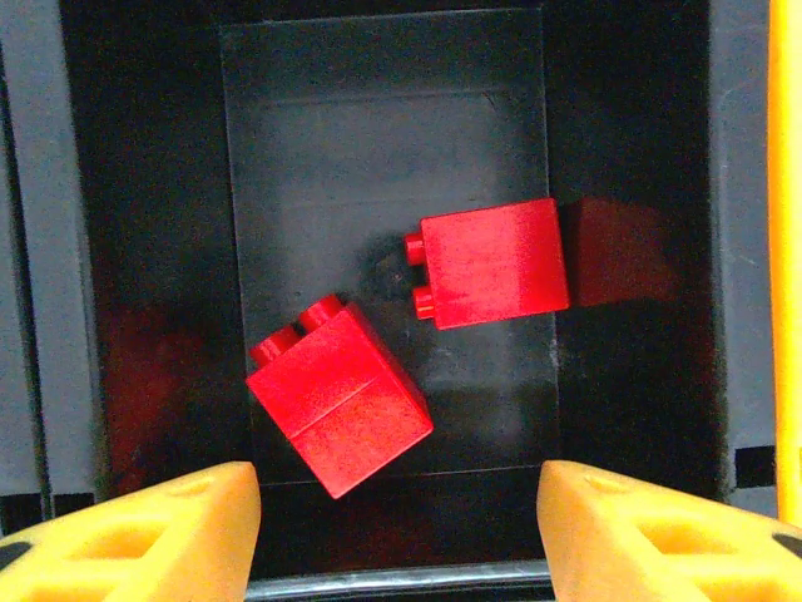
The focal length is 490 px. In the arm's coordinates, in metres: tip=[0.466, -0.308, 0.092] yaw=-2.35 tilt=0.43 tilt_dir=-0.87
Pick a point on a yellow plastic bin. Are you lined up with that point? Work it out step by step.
Yellow plastic bin: at (787, 251)
Where the gripper would land: (391, 439)
Error right in the image ~ 0.060 m
Error up in the image ~ 0.043 m
Image right, in the arm's axes = (cos(yaw), sin(yaw)) = (cos(-2.35), sin(-2.35)) = (-0.703, -0.711)
Image up, in the arm's axes = (-sin(yaw), cos(yaw)) = (0.711, -0.703)
Move = error right * image right + error up * image up = 0.060 * (-0.703, -0.711) + 0.043 * (0.711, -0.703) = (-0.012, -0.073) m
Goal = tip + move = (0.466, -0.308) + (-0.012, -0.073) = (0.454, -0.381) m
Distance to move = sqrt((-0.012)**2 + (-0.073)**2) = 0.074 m
Lined up (within 0.02 m)? 0.074 >= 0.02, so no
